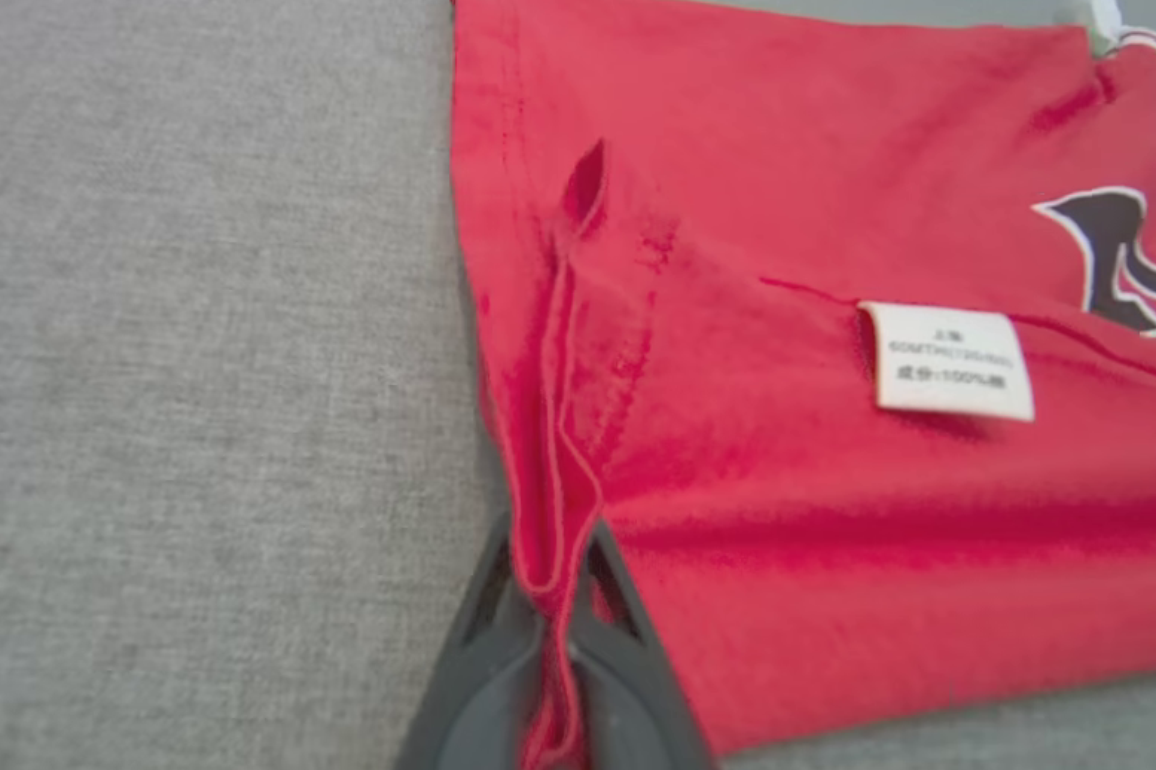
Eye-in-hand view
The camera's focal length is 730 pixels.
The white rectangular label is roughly 28 mm across.
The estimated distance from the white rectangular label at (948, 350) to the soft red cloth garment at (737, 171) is 74 mm.
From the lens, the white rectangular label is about 136 mm away.
